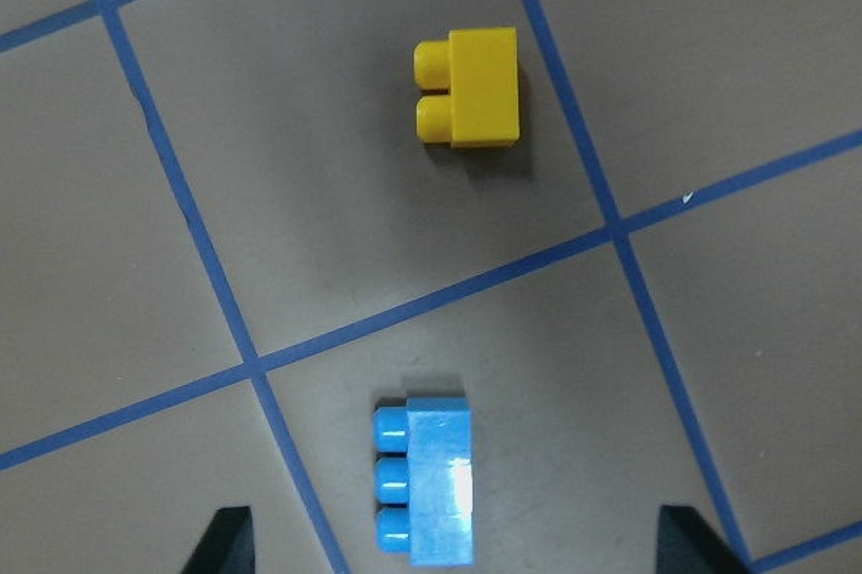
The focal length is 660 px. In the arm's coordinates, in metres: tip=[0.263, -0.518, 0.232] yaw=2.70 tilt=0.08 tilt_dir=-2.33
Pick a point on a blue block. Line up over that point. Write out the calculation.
Blue block: at (427, 483)
Spot straight below the gripper: (422, 360)
Offset right in the picture ≈ 0.001 m
Offset up in the picture ≈ -0.070 m
Picture right, in the arm's axes = (cos(yaw), sin(yaw)) = (cos(2.70), sin(2.70)) = (-0.904, 0.427)
Picture up, in the arm's axes = (-sin(yaw), cos(yaw)) = (-0.427, -0.904)
Move = offset right * picture right + offset up * picture up = 0.001 * (-0.904, 0.427) + (-0.070) * (-0.427, -0.904) = (0.029, 0.064) m
Target = tip + move = (0.263, -0.518) + (0.029, 0.064) = (0.292, -0.454) m
Length of the move = sqrt(0.029^2 + 0.064^2) = 0.070 m
Lined up to begin with (within 0.02 m)? 0.070 >= 0.02, so no
